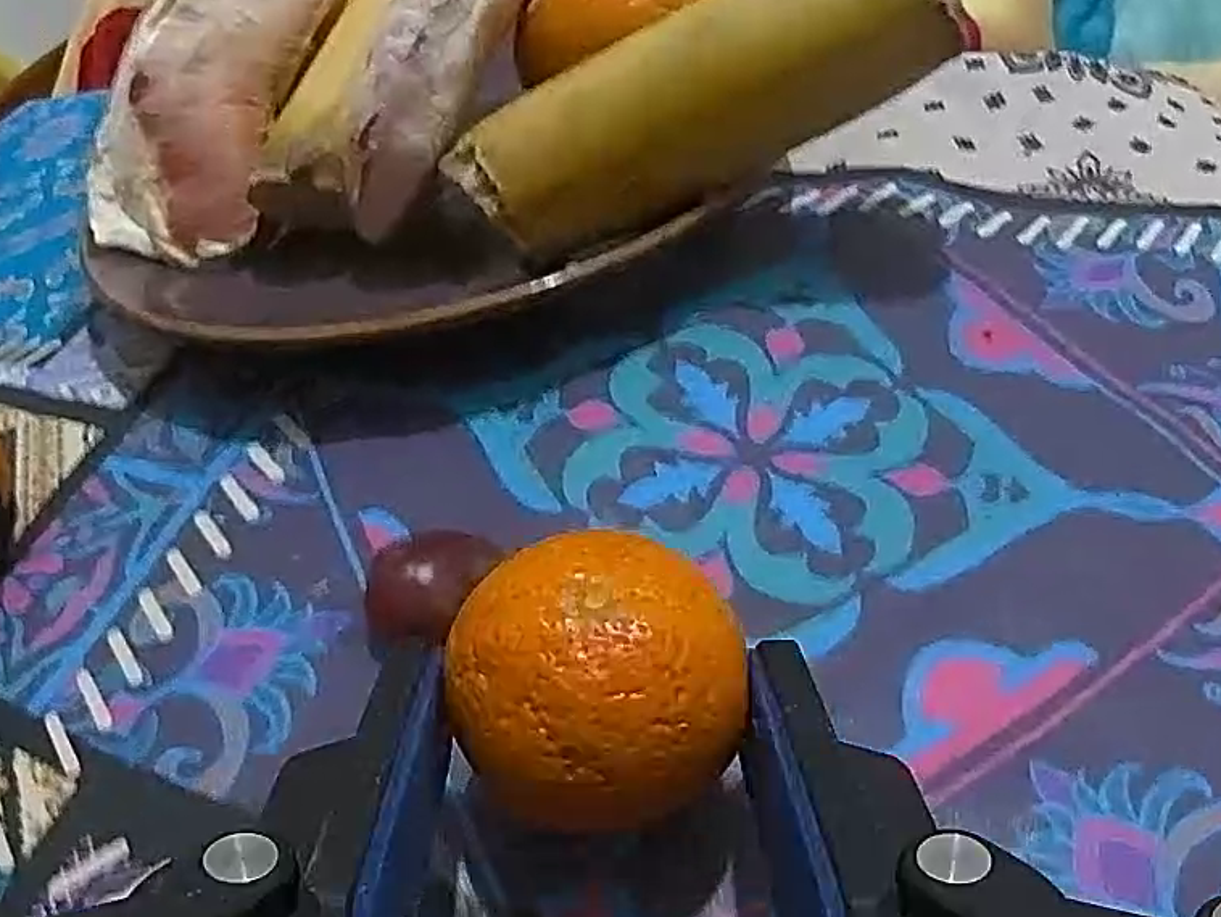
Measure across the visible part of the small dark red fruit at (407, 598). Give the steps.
Physical size: about 2.1 cm
Opposite edges: (380, 637), (456, 531)
Apparent size = sqrt((456 - 380)^2 + (637 - 531)^2) = 130 px
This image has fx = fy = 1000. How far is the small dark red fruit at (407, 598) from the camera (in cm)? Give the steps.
Distance from the camera = focal length * physical size / apparent size = 1000 * 2.1 / 130 = 16.2 cm
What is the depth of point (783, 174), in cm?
24.9
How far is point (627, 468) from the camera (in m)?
0.180
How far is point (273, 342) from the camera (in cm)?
18.7
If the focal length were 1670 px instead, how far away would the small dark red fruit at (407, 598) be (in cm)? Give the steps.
Distance from the camera = focal length * physical size / apparent size = 1670 * 2.1 / 130 = 27.0 cm
